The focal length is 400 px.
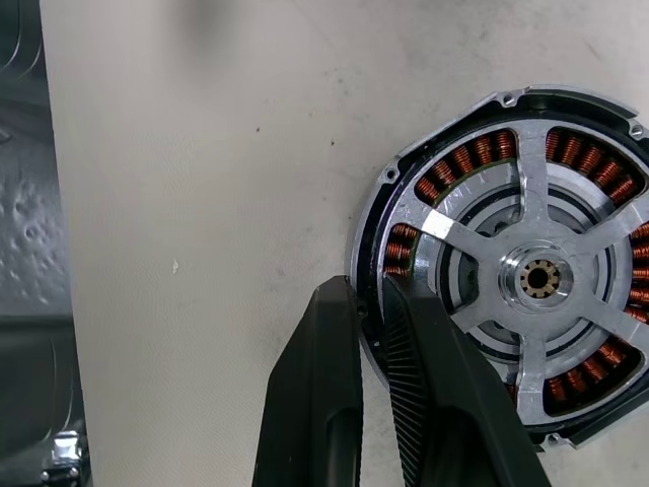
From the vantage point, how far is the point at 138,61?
13.9 centimetres

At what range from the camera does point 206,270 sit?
138 millimetres

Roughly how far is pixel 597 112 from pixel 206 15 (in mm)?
128

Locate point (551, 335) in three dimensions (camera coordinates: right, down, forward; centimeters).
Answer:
(5.9, 2.4, 10.2)

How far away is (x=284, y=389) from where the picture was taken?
2.47 inches

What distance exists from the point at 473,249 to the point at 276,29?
0.100 metres

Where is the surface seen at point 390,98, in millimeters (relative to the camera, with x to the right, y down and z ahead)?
(24, -49, 136)

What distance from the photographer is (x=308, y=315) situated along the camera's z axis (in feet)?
0.257

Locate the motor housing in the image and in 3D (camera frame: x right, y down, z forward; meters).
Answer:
(506, 274), at (0.046, 0.008, 0.099)

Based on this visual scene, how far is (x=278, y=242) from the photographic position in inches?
5.38

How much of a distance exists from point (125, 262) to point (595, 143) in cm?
14.9

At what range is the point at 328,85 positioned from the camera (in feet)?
0.448

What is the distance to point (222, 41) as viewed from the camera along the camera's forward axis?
139 mm

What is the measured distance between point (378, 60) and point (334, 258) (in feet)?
0.228

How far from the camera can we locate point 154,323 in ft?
0.453
